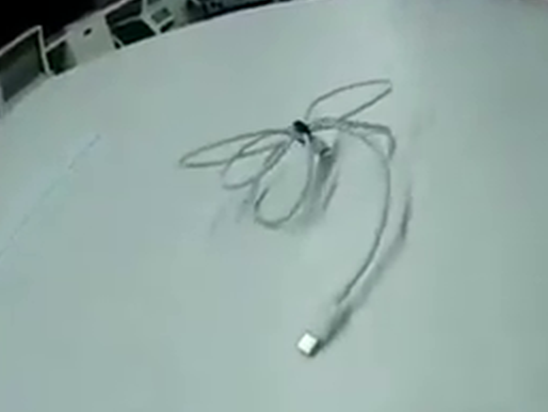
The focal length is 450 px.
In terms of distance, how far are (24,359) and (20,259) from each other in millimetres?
127

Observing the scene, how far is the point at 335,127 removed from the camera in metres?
0.323

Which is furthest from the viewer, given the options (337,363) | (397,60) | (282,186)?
(397,60)

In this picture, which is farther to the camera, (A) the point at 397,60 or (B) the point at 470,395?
(A) the point at 397,60

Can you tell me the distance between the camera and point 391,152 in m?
0.279

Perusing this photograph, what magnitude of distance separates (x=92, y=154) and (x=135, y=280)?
0.813 ft

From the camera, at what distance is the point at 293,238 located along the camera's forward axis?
243 mm

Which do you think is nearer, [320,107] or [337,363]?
[337,363]

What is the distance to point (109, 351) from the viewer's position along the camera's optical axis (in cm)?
22.4

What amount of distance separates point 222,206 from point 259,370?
13.1cm

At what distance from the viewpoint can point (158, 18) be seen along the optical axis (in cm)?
314.3

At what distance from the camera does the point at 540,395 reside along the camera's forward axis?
0.428 ft

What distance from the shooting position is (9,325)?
0.280 m

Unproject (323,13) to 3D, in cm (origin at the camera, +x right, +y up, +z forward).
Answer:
(5.7, 28.4, 62.1)

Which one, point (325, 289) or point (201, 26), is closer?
point (325, 289)

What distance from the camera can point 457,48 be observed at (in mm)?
397

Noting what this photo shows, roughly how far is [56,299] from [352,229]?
0.204 m

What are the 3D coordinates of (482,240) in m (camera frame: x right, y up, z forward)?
(0.100, -0.015, 0.199)

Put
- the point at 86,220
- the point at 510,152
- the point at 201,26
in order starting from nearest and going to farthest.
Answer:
the point at 510,152 → the point at 86,220 → the point at 201,26

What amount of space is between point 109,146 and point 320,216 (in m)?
0.299

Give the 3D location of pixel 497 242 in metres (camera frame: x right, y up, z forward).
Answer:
(0.106, -0.015, 0.194)

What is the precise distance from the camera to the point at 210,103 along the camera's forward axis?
446 millimetres

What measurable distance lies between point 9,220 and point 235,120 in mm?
264
